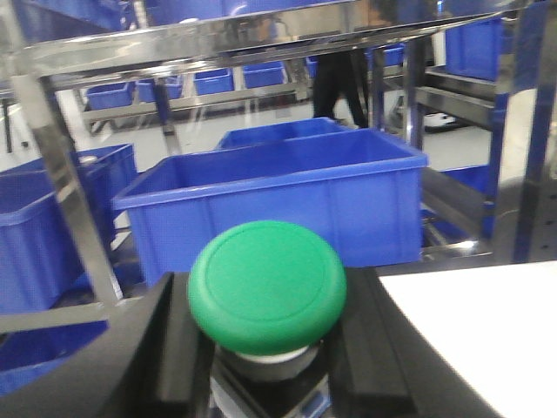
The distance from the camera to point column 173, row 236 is 656 millimetres.
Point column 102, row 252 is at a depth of 662 millimetres.
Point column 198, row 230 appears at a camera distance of 650 millimetres.
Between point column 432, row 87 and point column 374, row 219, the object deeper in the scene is point column 432, row 87.
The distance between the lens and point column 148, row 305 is 95 millimetres.
